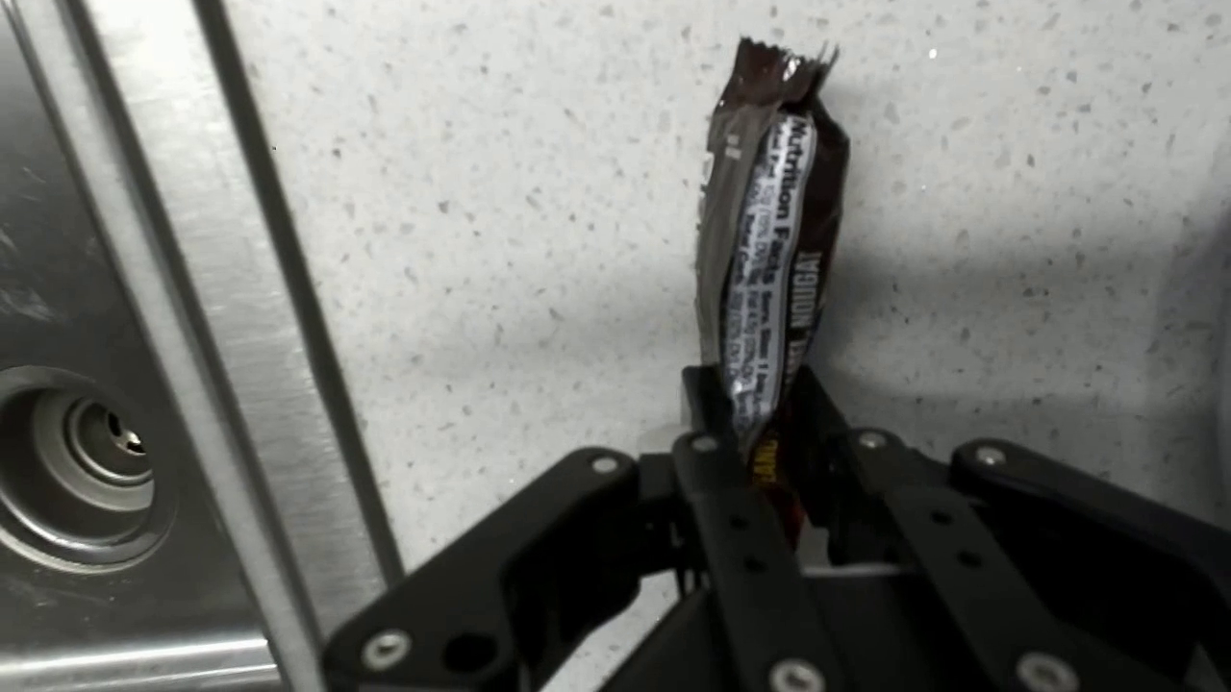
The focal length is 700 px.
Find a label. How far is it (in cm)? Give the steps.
Pixel: (766, 301)
Edges: (750, 443), (796, 116)
Size in the image = √((796 − 750)² + (443 − 116)²) = 330 px
Physical size ≈ 6.8 cm
Distance from the camera = focal length × physical size / size in the image = 700 × 6.8 / 330 = 14.4 cm
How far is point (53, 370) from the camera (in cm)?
34.0
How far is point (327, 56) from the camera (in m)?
0.158
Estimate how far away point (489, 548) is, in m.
0.100
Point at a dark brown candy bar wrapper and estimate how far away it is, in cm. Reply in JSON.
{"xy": [780, 145], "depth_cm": 12.5}
